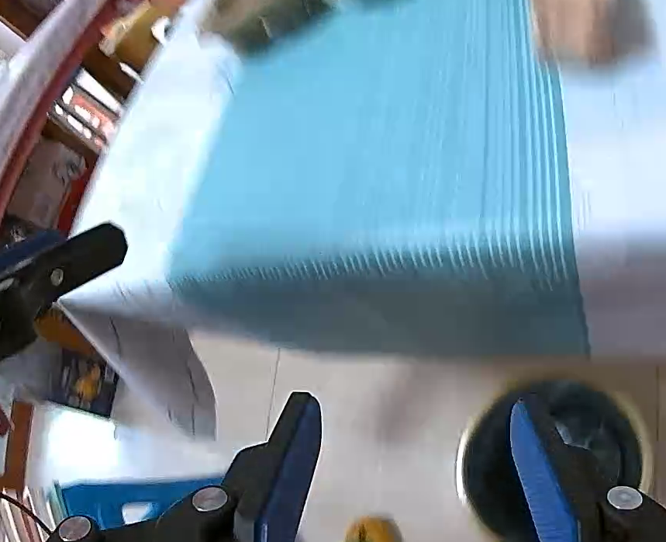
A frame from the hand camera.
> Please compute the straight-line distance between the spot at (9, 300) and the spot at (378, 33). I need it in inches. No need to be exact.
Straight line: 10 inches.
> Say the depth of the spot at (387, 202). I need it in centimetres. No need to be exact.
23 centimetres or so.
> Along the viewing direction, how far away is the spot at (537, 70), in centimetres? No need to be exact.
It's roughly 21 centimetres from the lens.
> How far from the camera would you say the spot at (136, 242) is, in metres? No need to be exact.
Somewhere near 0.34 metres.
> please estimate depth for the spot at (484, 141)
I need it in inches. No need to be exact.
That's 8 inches.
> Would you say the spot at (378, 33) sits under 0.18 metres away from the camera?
No.
